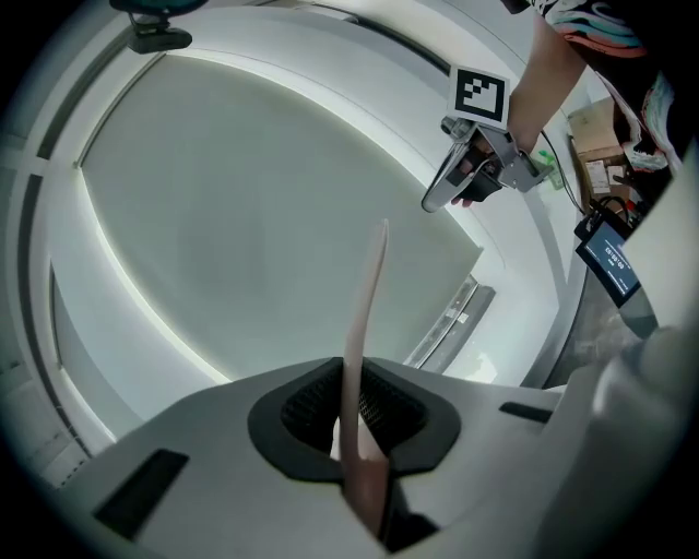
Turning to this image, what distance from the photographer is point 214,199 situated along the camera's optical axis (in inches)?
13.19

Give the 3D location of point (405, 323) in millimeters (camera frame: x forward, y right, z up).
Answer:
(470, 166, -135)

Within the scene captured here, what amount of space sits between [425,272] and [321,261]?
0.300 meters

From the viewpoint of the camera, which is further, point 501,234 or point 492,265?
point 492,265

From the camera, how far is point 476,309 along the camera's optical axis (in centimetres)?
64.9

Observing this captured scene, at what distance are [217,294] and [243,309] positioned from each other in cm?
8.1

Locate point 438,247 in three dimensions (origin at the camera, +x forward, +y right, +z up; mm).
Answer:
(461, 267, 96)

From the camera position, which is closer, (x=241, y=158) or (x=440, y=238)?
(x=241, y=158)

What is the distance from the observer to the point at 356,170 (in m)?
0.394

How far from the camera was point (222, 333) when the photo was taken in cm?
37.7

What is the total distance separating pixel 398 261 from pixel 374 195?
190 millimetres

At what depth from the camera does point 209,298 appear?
36.1 centimetres

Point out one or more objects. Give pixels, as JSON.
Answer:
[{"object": "handle", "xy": [363, 328]}]

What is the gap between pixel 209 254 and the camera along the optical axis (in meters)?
0.350

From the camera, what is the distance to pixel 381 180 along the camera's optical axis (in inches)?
16.10

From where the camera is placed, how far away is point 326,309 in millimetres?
423

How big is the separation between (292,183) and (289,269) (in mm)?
217
